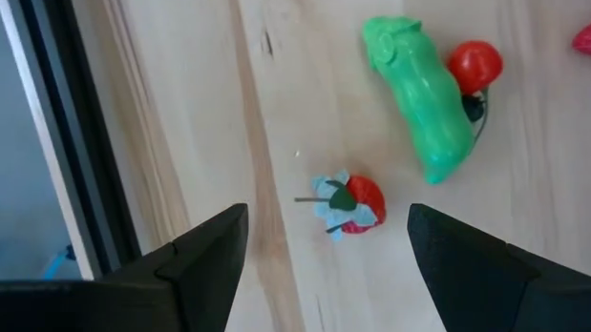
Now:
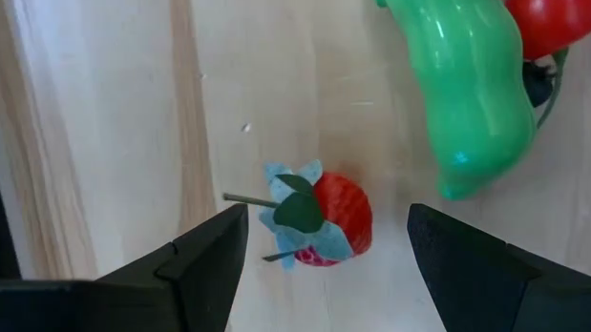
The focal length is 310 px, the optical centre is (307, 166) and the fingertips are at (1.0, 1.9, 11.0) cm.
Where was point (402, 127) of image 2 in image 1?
[396, 142]
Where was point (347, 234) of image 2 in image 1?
[372, 209]
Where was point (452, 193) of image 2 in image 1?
[433, 180]
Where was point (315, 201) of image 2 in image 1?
[349, 193]
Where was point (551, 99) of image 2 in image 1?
[484, 115]
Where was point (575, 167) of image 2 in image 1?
[507, 155]
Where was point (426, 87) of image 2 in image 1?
[408, 118]
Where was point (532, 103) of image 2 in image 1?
[470, 121]
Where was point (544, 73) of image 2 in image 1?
[478, 101]
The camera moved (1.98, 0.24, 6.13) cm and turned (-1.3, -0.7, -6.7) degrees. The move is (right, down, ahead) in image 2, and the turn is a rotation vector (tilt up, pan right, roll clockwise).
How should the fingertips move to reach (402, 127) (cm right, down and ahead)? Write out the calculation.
Match in image 1: (396, 142)
Lens distortion: small
With the camera's turn undone = (396, 142) rotated by (1.3, 0.7, 6.7) degrees = (403, 146)
Shift in y = 146 - 127 = 19 px
Pixels from centre = 146 - 166 = -20 px
Depth = (focal length * move down - pixels from centre * move ahead) / shift = (310 * 0.24 - (-20) * 6.13) / 19 = (74.4 - (-122.6)) / 19 = 197 / 19 = 10.4 cm
Right of the camera = (x - centre x) * depth / focal length = (402 - 307) * 10.4 / 310 = 3.2 cm
Down from the camera = (y - centre y) * depth / focal length = (127 - 166) * 10.4 / 310 = -1.3 cm
From the fingertips = (right, down, depth) - fingertips = (3.2, -1.3, 10.4) - (1.0, 1.9, 11.0) = (2.2, -3.2, -0.6) cm
Between the fingers? no
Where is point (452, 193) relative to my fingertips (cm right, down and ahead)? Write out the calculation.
Match in image 1: (433, 180)
Lens distortion: small
With the camera's turn undone = (433, 180) rotated by (1.3, 0.7, 6.7) degrees = (435, 188)
Shift in x = 435 - 452 = -17 px
Pixels from centre = 435 - 307 = 128 px
Depth = (focal length * move right - pixels from centre * move ahead) / shift = (310 * 1.98 - 128 * 6.13) / (-17) = (613.8 - 784.64) / (-17) = -170.84 / (-17) = 10.0 cm
Right of the camera = (x - centre x) * depth / focal length = (452 - 307) * 10.0 / 310 = 4.7 cm
Down from the camera = (y - centre y) * depth / focal length = (193 - 166) * 10.0 / 310 = 0.9 cm
From the fingertips = (right, down, depth) - fingertips = (4.7, 0.9, 10.0) - (1.0, 1.9, 11.0) = (3.7, -1.0, -1.0) cm
Between the fingers? maybe
